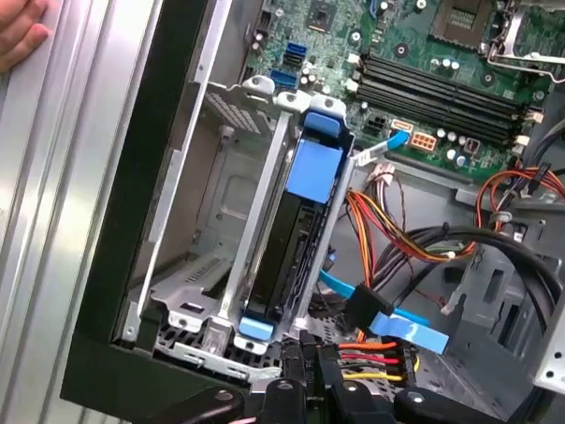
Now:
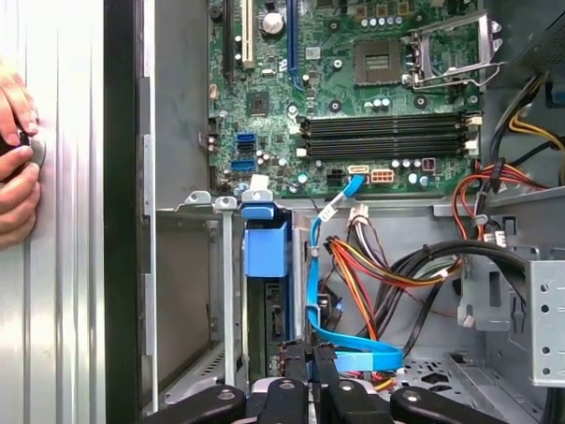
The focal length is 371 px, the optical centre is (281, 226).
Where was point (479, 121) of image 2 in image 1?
[540, 119]
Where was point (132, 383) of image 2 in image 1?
[125, 265]
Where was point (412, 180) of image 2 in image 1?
[450, 156]
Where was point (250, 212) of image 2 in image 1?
[316, 120]
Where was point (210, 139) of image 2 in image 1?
[258, 36]
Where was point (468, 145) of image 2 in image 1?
[519, 139]
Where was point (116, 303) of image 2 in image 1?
[132, 171]
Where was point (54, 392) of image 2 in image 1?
out of view
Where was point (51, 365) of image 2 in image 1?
[2, 226]
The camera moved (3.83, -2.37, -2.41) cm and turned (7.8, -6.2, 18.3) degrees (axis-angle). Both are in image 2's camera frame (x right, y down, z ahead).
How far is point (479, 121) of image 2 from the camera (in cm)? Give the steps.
Match in image 1: (540, 119)
Lens distortion: small
With the camera's turn undone = (540, 119) rotated by (-7.8, 6.2, -18.3) degrees = (548, 81)
Parallax in x = 548 - 479 = 69 px
Pixels from centre = 548 - 281 = 267 px
Depth = (focal length × move right - pixels from centre × move ahead) / parallax = (371 × 3.83 - 267 × (-2.41)) / 69 = (1420.93 - (-643.47)) / 69 = 2064.4 / 69 = 29.9 cm
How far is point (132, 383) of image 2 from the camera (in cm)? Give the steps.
Match in image 1: (125, 265)
Lens distortion: small
With the camera's turn undone = (125, 265) rotated by (-7.8, 6.2, -18.3) degrees = (193, 355)
Parallax in x = 193 - 132 = 61 px
Pixels from centre = 193 - 281 = -88 px
Depth = (focal length × move right - pixels from centre × move ahead) / parallax = (371 × 3.83 - (-88) × (-2.41)) / 61 = (1420.93 - 212.08) / 61 = 1208.85 / 61 = 19.8 cm
